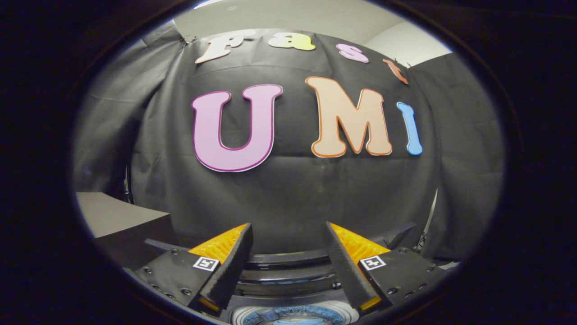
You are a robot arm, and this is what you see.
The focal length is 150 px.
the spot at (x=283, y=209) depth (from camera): 41.7 cm
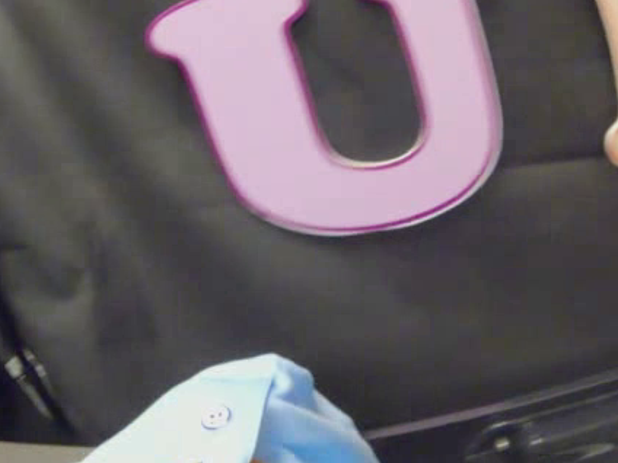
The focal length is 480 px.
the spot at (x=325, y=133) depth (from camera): 44.3 cm
